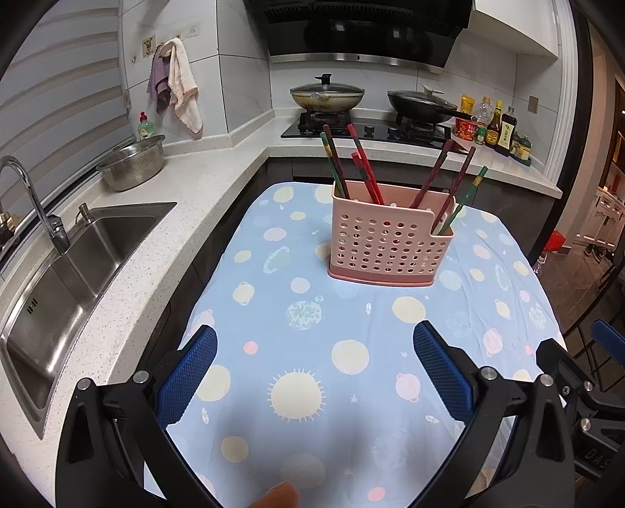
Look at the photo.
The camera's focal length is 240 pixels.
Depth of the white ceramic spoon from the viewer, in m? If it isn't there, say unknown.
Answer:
unknown
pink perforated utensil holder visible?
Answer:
Yes.
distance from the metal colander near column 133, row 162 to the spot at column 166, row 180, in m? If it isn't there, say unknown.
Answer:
0.14
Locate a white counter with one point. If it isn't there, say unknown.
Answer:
column 179, row 226
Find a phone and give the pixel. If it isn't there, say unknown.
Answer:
unknown
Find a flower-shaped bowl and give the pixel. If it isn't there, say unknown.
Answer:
unknown
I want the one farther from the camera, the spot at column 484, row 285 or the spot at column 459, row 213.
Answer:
spot at column 459, row 213
